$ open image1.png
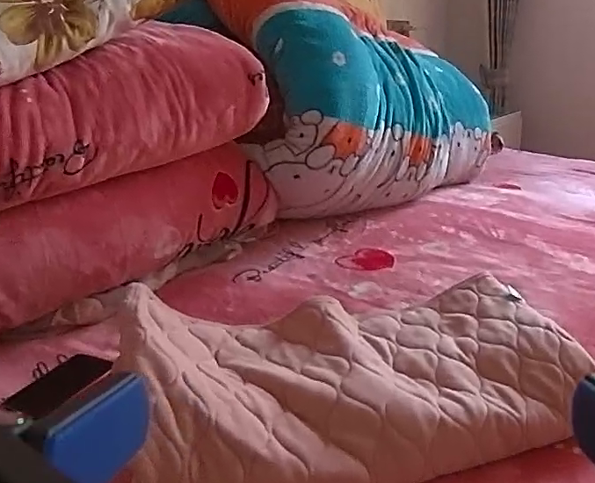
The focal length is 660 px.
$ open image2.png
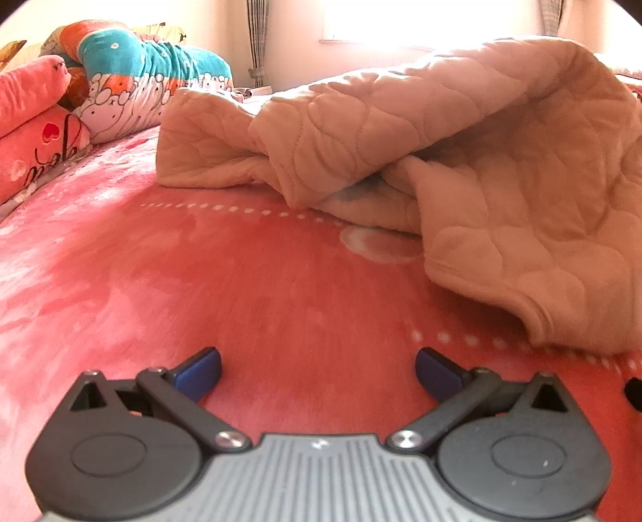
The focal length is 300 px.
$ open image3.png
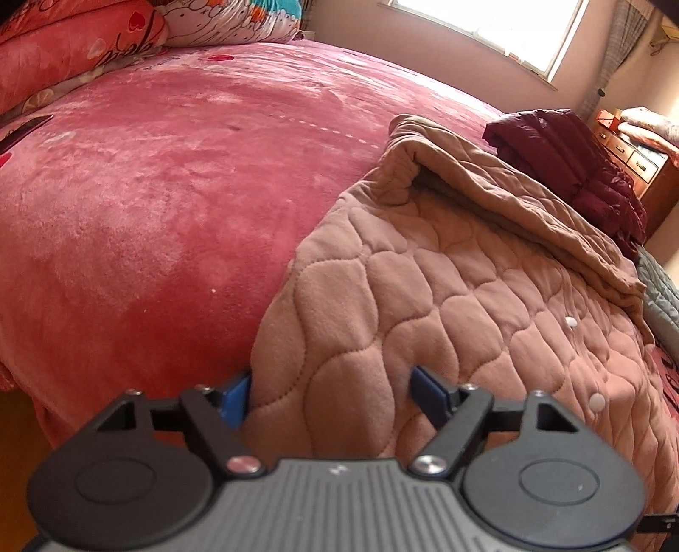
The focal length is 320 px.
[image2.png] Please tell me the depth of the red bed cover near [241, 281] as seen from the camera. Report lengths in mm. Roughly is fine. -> 186 millimetres
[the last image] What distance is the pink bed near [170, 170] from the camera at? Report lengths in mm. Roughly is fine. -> 226 millimetres
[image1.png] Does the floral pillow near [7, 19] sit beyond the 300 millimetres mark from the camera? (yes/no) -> Yes
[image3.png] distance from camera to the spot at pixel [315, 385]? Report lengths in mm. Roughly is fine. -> 134 millimetres
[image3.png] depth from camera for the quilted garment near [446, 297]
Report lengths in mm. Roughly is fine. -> 184 millimetres
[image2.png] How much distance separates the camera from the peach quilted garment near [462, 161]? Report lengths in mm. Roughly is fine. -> 199 millimetres
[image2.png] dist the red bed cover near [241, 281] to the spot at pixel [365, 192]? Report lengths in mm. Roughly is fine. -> 115 millimetres
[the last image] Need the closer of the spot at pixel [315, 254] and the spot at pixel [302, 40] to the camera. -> The spot at pixel [315, 254]
